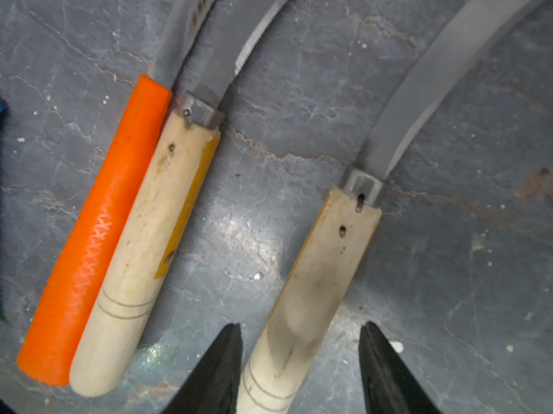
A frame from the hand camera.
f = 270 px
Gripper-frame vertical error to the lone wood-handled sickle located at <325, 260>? Up 22 mm.
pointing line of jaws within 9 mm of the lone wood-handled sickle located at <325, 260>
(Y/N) N.
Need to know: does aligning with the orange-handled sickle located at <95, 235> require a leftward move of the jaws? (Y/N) Y.
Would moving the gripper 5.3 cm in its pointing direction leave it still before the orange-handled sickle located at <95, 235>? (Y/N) N.
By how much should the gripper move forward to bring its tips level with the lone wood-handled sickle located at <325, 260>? 13 mm.
